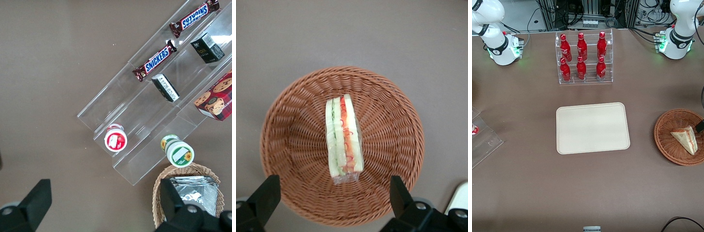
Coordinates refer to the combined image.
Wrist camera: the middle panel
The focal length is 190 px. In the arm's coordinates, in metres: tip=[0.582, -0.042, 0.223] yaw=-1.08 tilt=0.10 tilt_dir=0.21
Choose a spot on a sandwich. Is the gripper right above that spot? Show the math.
Sandwich: at (343, 140)
Going straight down, the gripper lands at: (339, 149)
Offset right in the picture ~ 0.006 m
Offset up in the picture ~ 0.011 m
Picture right, in the arm's axes = (cos(yaw), sin(yaw)) = (cos(-1.08), sin(-1.08)) = (0.471, -0.882)
Picture up, in the arm's axes = (-sin(yaw), cos(yaw)) = (0.882, 0.471)
Move = offset right * picture right + offset up * picture up = 0.006 * (0.471, -0.882) + 0.011 * (0.882, 0.471) = (0.013, 0.000) m
New position = tip + move = (0.582, -0.042) + (0.013, 0.000) = (0.595, -0.042) m
Length of the move = sqrt(0.013**2 + 0.000**2) = 0.013 m
Lined up (within 0.02 m)? 0.013 < 0.02, so yes
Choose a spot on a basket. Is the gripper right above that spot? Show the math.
Basket: at (291, 145)
Going straight down, the gripper lands at: (339, 149)
Offset right in the picture ~ -0.099 m
Offset up in the picture ~ -0.014 m (as if seen from straight overhead; perspective puts the point's pixel above the landing spot)
Picture right, in the arm's axes = (cos(yaw), sin(yaw)) = (cos(-1.08), sin(-1.08)) = (0.471, -0.882)
Picture up, in the arm's axes = (-sin(yaw), cos(yaw)) = (0.882, 0.471)
Move = offset right * picture right + offset up * picture up = -0.099 * (0.471, -0.882) + (-0.014) * (0.882, 0.471) = (-0.059, 0.081) m
New position = tip + move = (0.582, -0.042) + (-0.059, 0.081) = (0.523, 0.039) m
Length of the move = sqrt((-0.059)**2 + 0.081**2) = 0.100 m
Lined up (within 0.02 m)? 0.100 >= 0.02, so no
